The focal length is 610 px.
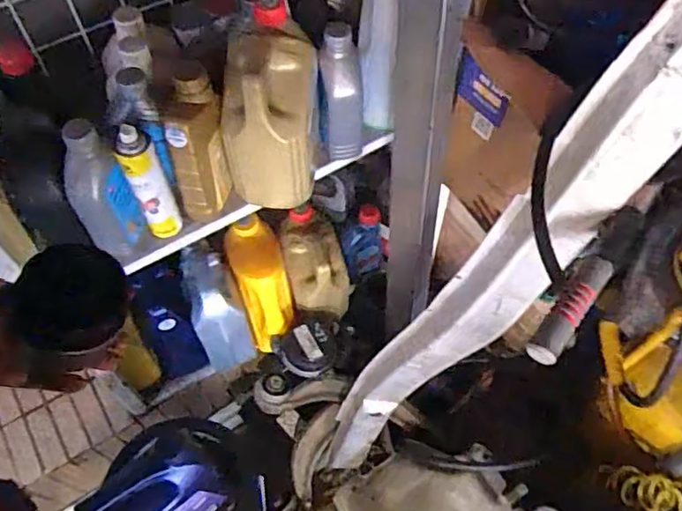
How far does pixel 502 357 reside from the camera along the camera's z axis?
1419 millimetres

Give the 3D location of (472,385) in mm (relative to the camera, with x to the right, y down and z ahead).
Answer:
(308, 305, 1424)

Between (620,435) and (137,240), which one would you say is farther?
(620,435)

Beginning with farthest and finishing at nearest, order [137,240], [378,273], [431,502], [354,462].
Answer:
[378,273] → [354,462] → [431,502] → [137,240]

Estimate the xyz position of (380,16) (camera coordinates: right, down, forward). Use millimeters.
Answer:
(61, -368, 933)

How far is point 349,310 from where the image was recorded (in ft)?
4.673

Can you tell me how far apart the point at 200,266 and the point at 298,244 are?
20.4 centimetres

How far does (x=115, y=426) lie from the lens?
1.336 meters

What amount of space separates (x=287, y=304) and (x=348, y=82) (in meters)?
0.546

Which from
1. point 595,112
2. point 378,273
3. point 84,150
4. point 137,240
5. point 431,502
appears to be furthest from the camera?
point 378,273

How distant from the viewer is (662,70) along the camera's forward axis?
1.919 feet

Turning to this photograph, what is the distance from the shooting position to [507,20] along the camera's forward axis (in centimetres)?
78.5

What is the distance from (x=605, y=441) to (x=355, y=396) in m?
0.549

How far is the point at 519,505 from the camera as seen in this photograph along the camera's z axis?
1.117 meters

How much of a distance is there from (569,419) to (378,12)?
945 millimetres

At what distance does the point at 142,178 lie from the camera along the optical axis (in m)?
0.850

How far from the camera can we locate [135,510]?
924mm

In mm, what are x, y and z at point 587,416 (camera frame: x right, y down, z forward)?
(534, 350, 1318)

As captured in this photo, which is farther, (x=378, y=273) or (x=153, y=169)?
(x=378, y=273)

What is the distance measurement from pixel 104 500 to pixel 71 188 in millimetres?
459

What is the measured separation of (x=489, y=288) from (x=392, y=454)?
596 millimetres

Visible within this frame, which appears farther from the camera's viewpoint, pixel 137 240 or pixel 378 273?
pixel 378 273

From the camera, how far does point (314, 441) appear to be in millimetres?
1325
